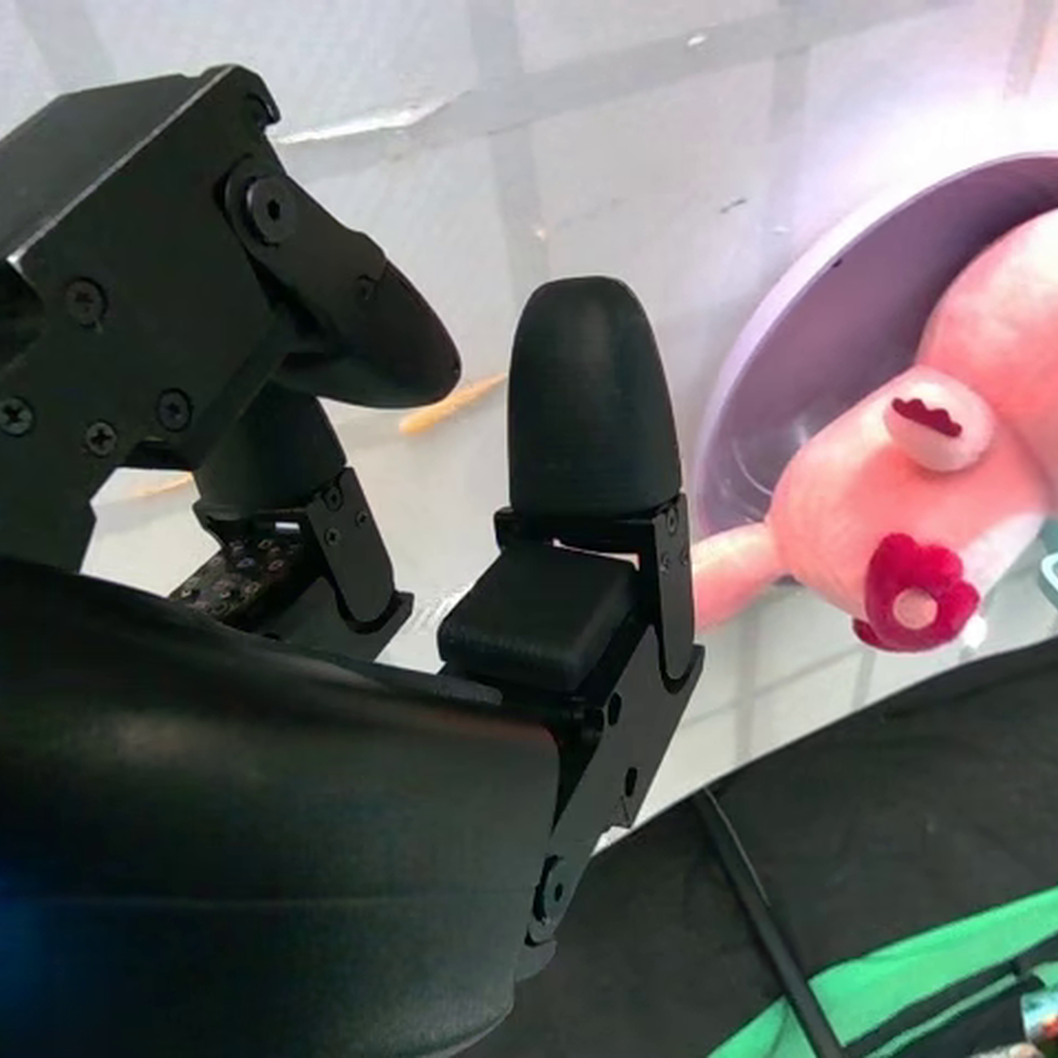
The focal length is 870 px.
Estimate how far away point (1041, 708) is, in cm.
95.7
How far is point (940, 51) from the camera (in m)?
0.275
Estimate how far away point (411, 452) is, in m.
0.291
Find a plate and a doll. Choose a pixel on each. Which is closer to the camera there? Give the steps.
Plate: at (796, 355), depth ≈ 32.8 cm
Doll: at (1039, 375), depth ≈ 26.3 cm
Comparison: 26.3 < 32.8
Closer: doll
